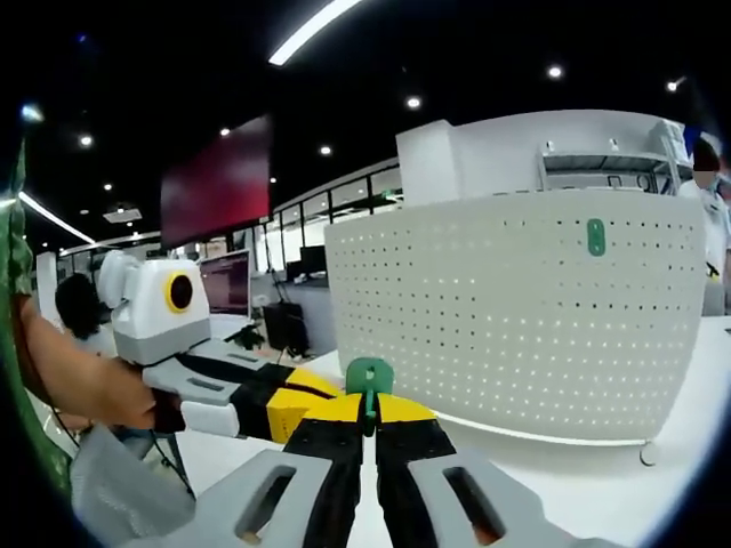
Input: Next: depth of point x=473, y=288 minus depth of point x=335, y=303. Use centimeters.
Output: about -21.6 cm
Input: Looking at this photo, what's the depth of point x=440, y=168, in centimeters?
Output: about 241.9 cm
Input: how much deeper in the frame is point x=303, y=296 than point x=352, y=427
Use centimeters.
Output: about 243.9 cm
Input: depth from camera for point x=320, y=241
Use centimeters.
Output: about 506.4 cm
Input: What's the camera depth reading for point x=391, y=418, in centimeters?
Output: about 8.8 cm
